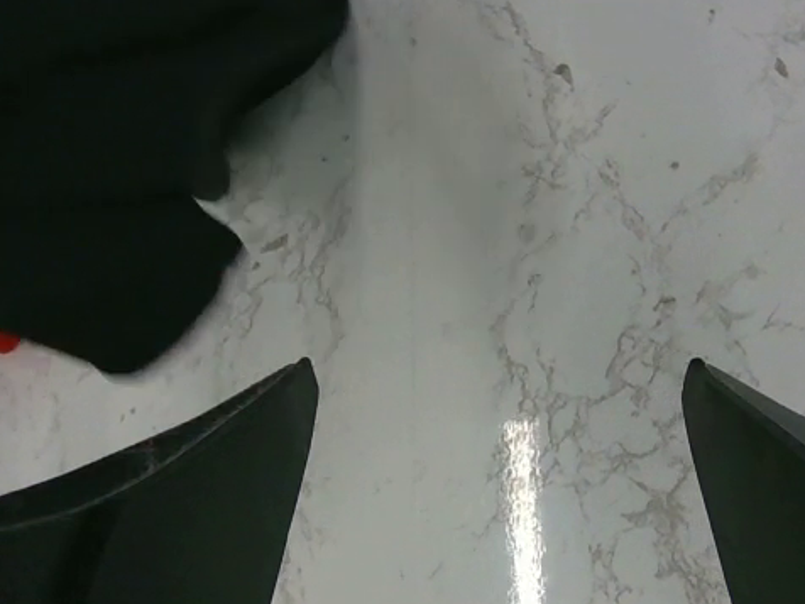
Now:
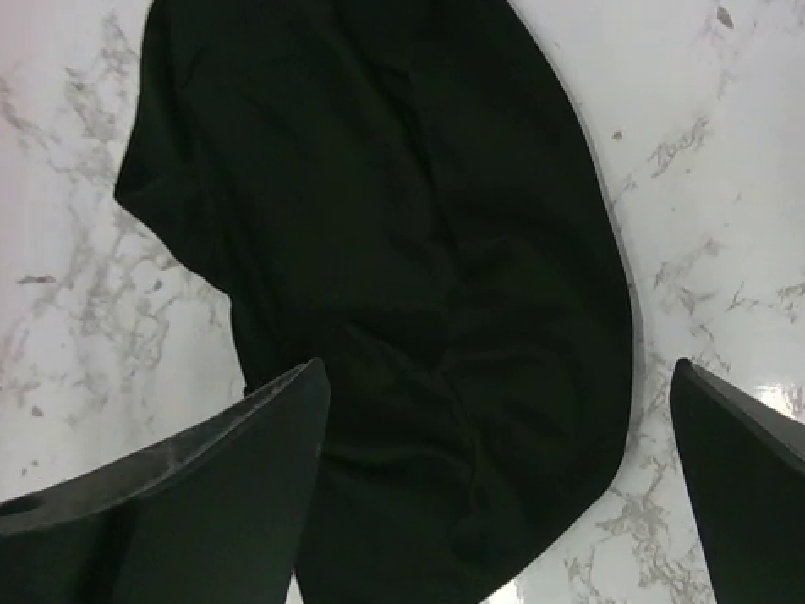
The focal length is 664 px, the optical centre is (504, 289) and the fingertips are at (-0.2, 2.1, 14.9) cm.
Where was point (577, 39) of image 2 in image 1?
[646, 79]
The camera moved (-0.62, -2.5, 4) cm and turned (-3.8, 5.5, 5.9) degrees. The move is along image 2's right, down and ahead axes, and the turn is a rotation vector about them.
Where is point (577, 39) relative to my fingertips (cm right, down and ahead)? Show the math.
Same point in image 1: (646, 79)
Lens distortion: small, but the parallax is too slight for a reliable depth
Depth by eye ≈ 36.0 cm
Right of the camera = (x - centre x) · depth / focal length = (577 - 504) · 36.0 / 664 = 4.0 cm
Down from the camera = (y - centre y) · depth / focal length = (39 - 289) · 36.0 / 664 = -13.6 cm
Offset = (right, down, depth) - fingertips = (4.0, -13.6, 36.0) - (-0.2, 2.1, 14.9) = (4.2, -15.7, 21.1) cm
Would the fingertips close on that exact spot? no
